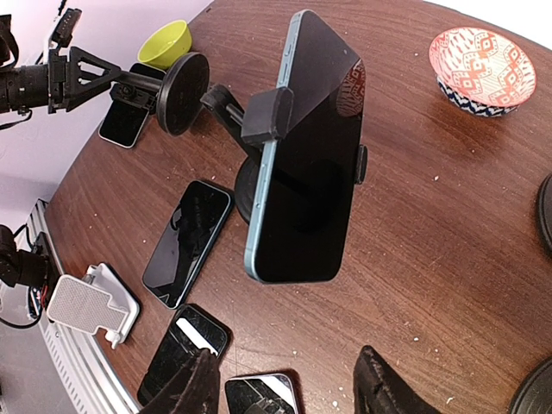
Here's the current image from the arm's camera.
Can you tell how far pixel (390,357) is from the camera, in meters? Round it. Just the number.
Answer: 0.22
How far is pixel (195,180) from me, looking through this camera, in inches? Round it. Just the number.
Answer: 14
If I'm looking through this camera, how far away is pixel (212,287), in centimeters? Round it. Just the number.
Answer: 30
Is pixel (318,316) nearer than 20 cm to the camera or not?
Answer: No
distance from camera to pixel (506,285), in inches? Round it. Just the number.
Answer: 8
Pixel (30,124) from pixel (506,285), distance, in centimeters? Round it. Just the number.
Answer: 80
